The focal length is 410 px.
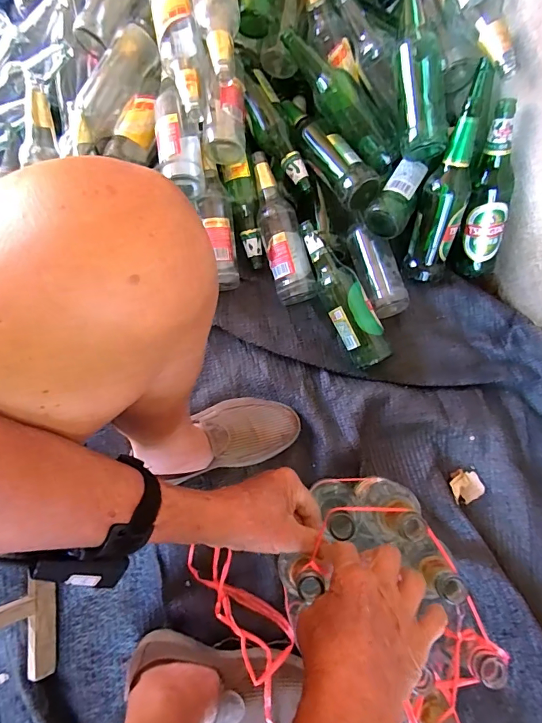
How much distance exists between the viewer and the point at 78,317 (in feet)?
0.691

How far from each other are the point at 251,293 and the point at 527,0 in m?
0.553

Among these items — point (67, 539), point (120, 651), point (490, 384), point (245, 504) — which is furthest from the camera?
point (490, 384)

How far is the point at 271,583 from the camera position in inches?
24.02

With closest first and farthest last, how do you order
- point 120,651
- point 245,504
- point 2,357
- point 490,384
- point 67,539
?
point 2,357 < point 67,539 < point 245,504 < point 120,651 < point 490,384

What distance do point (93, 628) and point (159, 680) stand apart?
15.1cm

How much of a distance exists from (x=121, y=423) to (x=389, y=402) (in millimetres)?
436

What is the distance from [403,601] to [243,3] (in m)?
0.840

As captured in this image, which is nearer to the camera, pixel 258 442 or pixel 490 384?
pixel 258 442

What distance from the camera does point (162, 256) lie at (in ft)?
0.717

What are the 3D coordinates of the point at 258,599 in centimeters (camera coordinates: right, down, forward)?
(-1.8, 34.7, 60.5)

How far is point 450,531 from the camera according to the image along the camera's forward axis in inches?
24.81

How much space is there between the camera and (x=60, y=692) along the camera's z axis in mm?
582

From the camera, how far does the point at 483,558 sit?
61.3cm

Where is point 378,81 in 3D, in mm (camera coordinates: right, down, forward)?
(189, -490, 726)

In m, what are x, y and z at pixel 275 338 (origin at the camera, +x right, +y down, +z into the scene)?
(0.008, -0.040, 0.711)

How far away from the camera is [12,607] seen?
1.829 ft

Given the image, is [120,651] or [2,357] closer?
[2,357]

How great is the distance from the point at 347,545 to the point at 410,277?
48.9 centimetres

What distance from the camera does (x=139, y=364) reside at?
0.258m

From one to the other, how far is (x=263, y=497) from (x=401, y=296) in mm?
439

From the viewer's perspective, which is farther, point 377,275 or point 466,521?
point 377,275

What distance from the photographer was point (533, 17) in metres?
0.547
